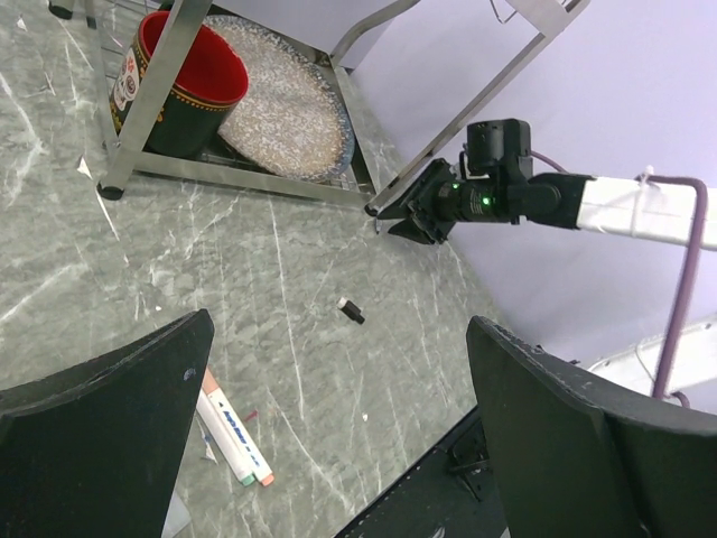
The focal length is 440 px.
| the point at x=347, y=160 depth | 0.652 meters |
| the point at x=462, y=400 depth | 0.607 meters |
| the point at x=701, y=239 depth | 0.404 meters |
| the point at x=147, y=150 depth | 0.432 meters |
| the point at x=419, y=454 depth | 0.507 meters |
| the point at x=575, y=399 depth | 0.078 meters |
